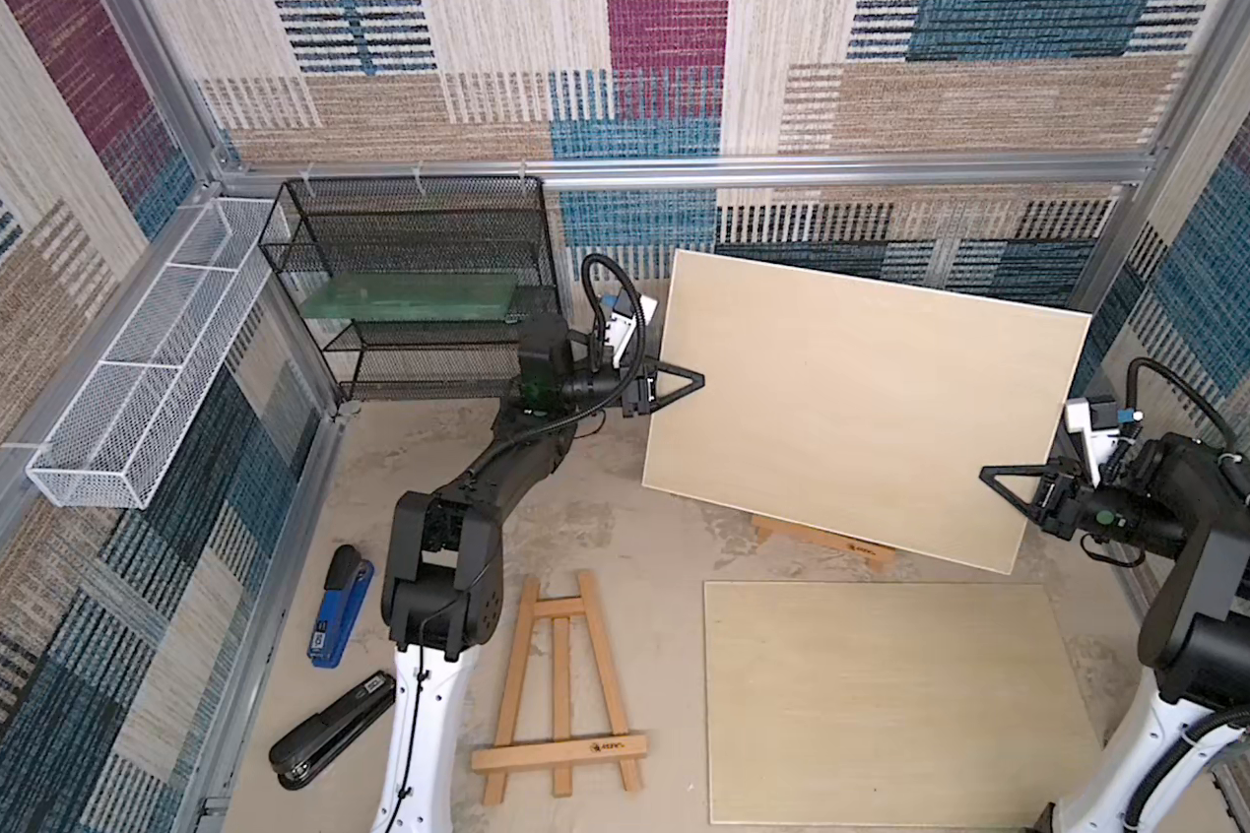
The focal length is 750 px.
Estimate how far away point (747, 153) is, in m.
0.965
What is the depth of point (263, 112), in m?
0.902
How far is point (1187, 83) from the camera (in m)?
0.884
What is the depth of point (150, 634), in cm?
82.8
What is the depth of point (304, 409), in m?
1.212
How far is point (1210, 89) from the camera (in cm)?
87.1
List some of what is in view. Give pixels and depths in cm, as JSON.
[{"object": "green board on shelf", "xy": [346, 294], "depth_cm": 100.3}, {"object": "white wire mesh basket", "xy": [120, 422], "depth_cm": 73.2}]
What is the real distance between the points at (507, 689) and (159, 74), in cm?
80.1
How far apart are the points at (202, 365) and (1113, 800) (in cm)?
91.6
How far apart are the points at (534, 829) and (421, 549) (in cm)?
37.2
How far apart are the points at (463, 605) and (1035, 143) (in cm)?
89.6
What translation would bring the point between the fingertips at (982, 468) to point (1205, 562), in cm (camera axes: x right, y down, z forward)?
3.7, 6.6, -29.1
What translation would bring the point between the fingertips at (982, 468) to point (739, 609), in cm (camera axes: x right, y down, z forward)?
-25.8, 18.8, 14.0
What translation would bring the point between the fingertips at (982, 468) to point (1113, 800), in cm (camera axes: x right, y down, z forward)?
1.3, 27.1, -22.1
